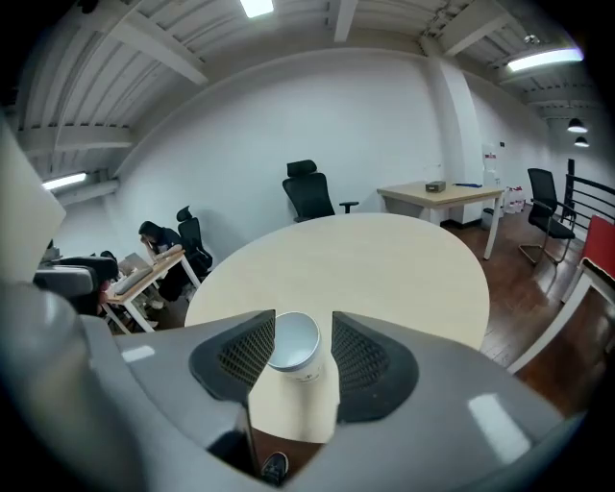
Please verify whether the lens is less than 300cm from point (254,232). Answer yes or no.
yes
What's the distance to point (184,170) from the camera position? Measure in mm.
1419
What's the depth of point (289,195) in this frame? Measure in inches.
53.9
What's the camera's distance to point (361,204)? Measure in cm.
156.4
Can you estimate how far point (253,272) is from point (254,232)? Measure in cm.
138.6
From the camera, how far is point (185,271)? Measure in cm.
117.4
